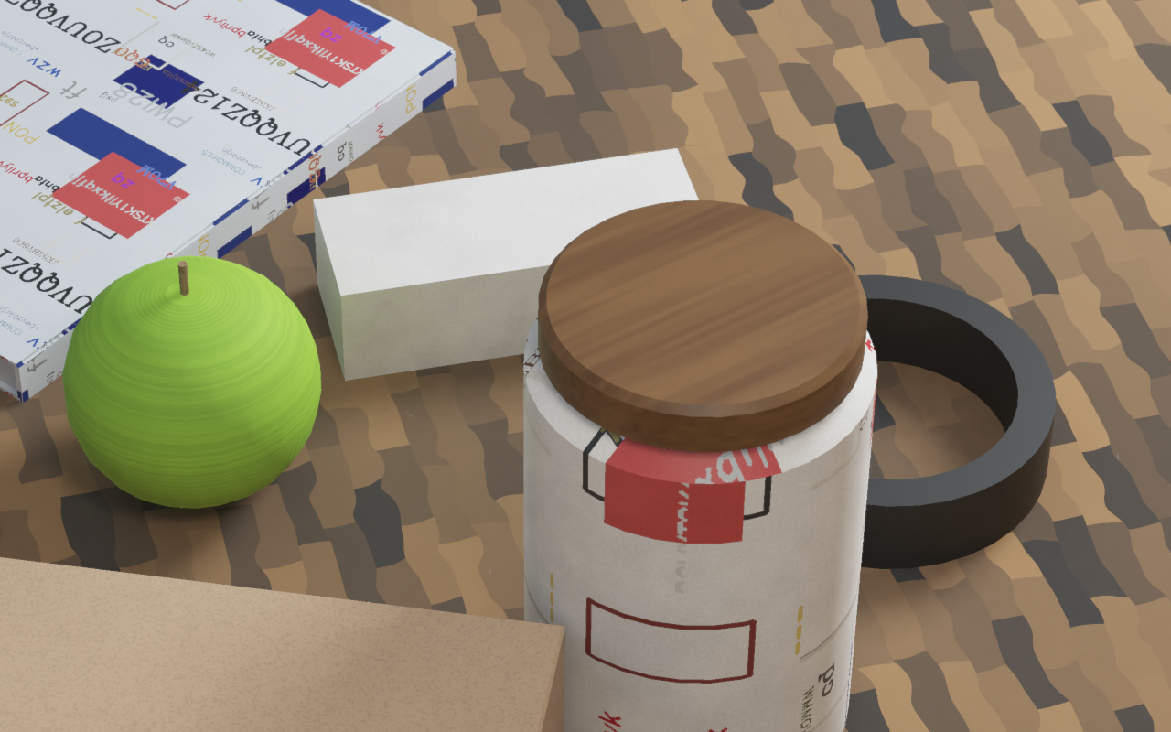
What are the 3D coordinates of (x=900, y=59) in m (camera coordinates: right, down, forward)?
(0.102, -0.099, 1.164)

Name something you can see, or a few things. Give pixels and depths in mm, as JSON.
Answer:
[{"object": "block", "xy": [465, 256], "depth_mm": 1037}]

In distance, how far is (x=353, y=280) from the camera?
102.9 centimetres

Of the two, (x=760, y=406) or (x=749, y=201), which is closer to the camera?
(x=760, y=406)

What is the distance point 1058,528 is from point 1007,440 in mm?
30

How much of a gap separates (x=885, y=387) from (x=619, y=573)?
0.671 feet

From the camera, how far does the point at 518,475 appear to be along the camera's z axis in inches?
40.03

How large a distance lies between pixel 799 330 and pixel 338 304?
22.3 cm

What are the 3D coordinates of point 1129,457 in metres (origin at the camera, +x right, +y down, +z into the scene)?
(0.155, 0.026, 1.025)

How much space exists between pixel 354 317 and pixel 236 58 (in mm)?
143

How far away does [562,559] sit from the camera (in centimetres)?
87.5

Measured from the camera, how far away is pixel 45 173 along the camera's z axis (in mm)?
1093

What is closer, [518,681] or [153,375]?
[518,681]

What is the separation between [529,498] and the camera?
2.897ft

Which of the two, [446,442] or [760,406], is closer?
[760,406]

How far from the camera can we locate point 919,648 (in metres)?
0.968

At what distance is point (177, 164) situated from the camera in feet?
3.599

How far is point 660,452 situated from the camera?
2.749 ft
